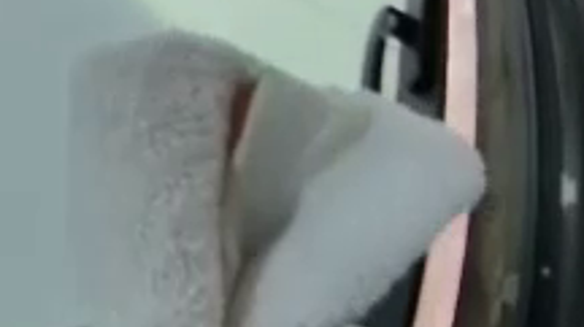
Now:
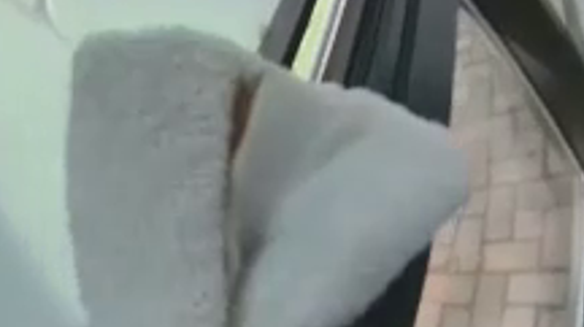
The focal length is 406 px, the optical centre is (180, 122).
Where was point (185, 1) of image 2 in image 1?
out of view
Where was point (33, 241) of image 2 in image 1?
hidden
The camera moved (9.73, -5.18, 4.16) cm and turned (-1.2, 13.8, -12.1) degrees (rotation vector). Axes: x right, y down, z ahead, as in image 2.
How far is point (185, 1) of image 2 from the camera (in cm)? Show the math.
Match in image 1: out of view, so can't triangulate
Estimated depth ~ 34.3 cm
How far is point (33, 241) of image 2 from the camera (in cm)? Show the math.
Match in image 1: hidden, so can't triangulate
Estimated depth ~ 23.9 cm
